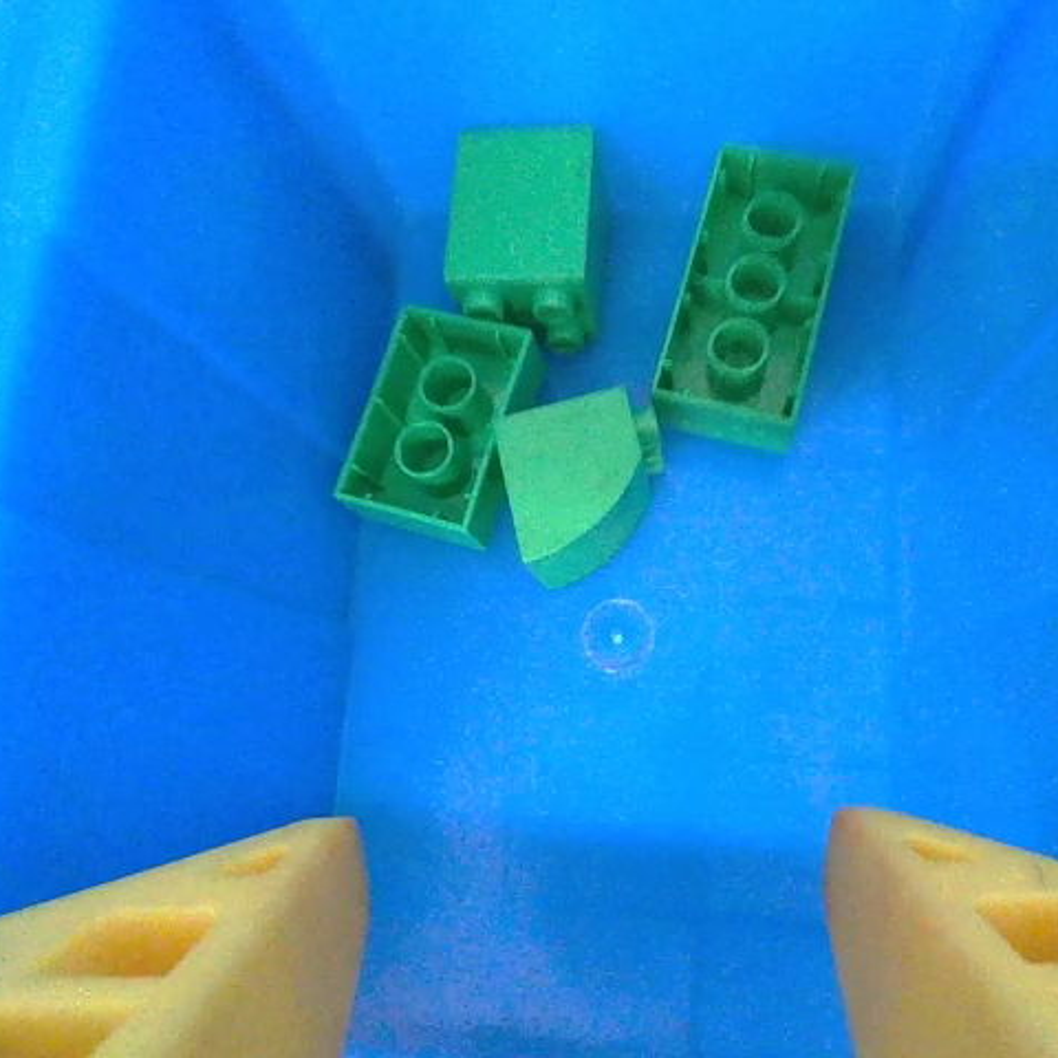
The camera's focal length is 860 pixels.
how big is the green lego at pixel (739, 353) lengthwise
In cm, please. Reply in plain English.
The longest side of the green lego at pixel (739, 353) is approximately 6.1 cm.
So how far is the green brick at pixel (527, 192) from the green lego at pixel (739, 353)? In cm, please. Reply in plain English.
The green lego at pixel (739, 353) lies at a distance from the green brick at pixel (527, 192) of about 5.6 cm.
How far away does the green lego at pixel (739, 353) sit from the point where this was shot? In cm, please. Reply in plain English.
The green lego at pixel (739, 353) sits 18.4 cm from the camera.
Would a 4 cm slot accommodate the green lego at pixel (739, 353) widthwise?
yes
